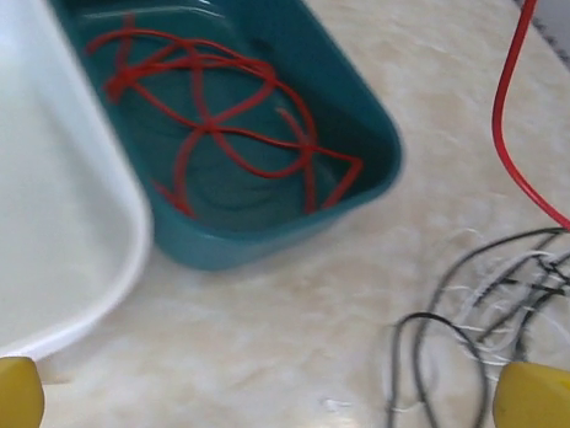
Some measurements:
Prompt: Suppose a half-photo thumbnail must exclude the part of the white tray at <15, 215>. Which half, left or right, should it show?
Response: right

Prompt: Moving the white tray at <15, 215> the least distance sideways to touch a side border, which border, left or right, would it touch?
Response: left

